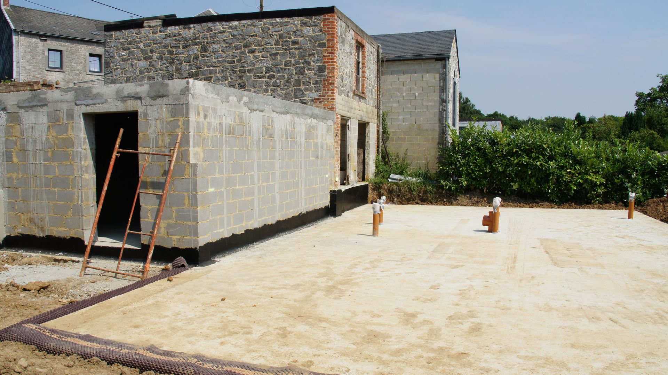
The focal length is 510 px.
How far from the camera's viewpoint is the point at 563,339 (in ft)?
16.0

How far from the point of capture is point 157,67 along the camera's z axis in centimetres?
1577

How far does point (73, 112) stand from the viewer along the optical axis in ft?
27.8

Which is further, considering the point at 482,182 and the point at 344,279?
the point at 482,182

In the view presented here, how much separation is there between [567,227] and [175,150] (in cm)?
961

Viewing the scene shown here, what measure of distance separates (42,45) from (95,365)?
3355 centimetres

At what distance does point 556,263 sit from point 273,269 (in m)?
4.63

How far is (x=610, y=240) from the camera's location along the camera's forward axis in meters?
10.5

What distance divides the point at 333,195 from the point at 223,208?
5845mm

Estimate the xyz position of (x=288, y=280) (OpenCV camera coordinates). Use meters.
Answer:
(-0.64, 1.30, 7.06)

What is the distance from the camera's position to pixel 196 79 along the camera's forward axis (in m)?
15.5

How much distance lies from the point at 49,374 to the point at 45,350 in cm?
45

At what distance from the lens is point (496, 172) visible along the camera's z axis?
17.3 meters

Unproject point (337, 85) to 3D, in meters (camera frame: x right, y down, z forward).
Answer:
(0.10, -2.92, 14.47)

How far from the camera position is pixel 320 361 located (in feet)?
14.2

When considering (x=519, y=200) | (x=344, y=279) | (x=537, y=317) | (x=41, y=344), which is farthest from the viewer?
(x=519, y=200)

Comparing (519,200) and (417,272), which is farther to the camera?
(519,200)

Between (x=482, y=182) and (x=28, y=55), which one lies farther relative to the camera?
(x=28, y=55)

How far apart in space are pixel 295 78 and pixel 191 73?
134 inches

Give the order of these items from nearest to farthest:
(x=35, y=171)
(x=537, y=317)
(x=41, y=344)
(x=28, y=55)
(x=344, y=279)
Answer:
(x=41, y=344), (x=537, y=317), (x=344, y=279), (x=35, y=171), (x=28, y=55)

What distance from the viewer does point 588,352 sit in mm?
4547

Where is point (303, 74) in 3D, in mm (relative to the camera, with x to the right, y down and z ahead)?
(-877, -3222, 14391)

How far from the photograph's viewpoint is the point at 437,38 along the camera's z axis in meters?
22.0
